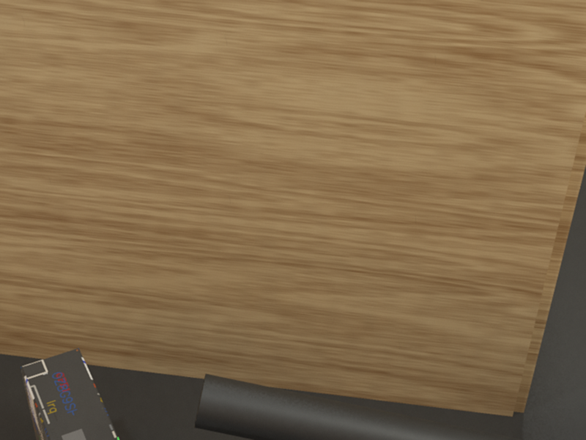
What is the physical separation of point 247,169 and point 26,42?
0.110m

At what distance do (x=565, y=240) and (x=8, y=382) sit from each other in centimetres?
30.0

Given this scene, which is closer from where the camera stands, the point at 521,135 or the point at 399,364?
the point at 521,135

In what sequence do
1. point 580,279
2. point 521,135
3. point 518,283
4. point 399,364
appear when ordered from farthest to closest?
point 580,279 → point 399,364 → point 518,283 → point 521,135

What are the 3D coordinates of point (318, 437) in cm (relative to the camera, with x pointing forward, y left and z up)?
(43.2, -1.0, -8.5)

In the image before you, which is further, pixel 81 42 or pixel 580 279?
pixel 580 279

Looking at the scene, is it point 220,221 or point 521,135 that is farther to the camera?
point 220,221

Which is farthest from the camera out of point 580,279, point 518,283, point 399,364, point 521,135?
point 580,279

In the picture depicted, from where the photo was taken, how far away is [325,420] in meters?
0.432

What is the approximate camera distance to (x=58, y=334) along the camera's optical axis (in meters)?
0.588

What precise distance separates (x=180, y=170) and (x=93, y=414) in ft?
0.379

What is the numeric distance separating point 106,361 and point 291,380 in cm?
10.1

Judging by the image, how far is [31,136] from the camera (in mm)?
500

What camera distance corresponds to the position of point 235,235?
1.715 ft

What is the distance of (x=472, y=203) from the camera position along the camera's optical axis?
49.0 cm

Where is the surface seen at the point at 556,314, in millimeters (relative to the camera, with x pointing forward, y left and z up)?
(637, -152, -54)

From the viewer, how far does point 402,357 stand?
563 millimetres

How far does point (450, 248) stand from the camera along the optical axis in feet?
1.671

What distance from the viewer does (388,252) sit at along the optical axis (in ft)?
1.694

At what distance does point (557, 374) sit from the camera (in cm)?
60.3

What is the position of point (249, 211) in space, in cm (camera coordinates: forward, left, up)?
(51.2, 2.0, 0.4)

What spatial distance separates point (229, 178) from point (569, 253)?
10.51 inches

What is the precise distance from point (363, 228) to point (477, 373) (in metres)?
0.111
